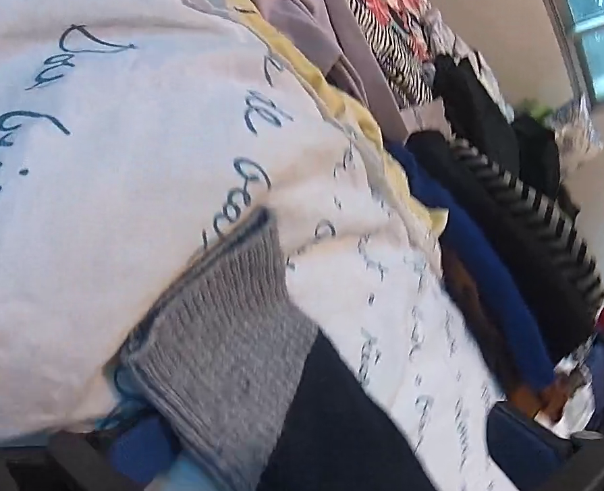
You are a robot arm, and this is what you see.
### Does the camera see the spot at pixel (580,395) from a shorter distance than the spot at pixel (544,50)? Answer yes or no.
yes

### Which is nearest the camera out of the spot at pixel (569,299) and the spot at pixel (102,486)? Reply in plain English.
The spot at pixel (102,486), it seems.

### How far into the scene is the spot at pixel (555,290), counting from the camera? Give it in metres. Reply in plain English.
Its depth is about 0.479 m.

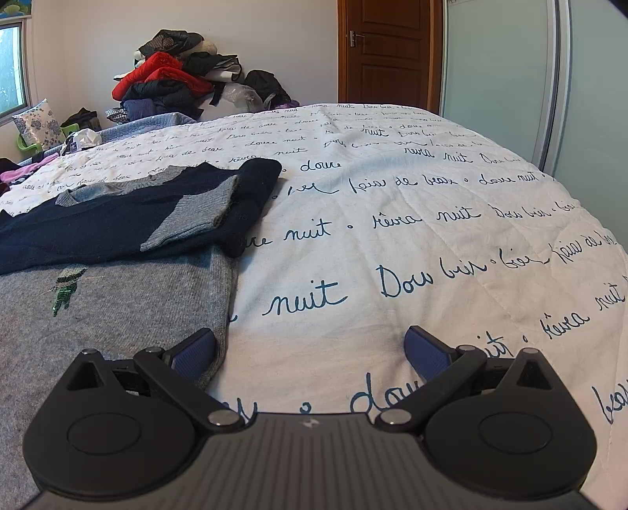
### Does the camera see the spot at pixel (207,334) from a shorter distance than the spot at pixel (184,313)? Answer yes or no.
yes

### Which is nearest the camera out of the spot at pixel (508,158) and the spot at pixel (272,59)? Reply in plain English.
The spot at pixel (508,158), it seems.

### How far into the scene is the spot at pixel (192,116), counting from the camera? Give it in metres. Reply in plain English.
Its depth is about 1.678 m.

